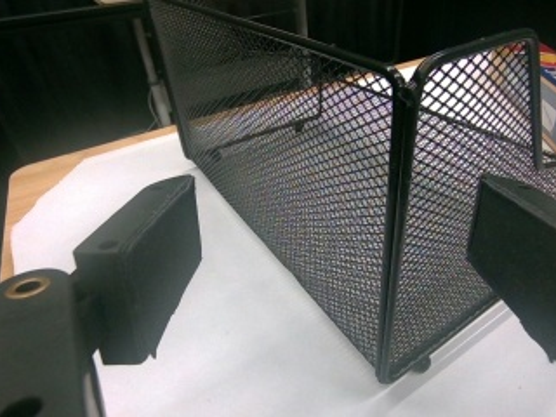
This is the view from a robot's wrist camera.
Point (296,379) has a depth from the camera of 197mm.
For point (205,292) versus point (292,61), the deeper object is point (205,292).
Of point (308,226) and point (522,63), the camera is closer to point (522,63).
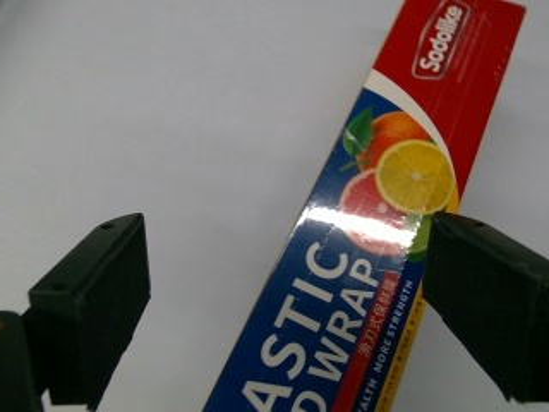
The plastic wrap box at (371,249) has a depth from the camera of 138mm.
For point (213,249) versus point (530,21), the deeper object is point (530,21).
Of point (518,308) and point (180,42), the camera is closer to point (518,308).
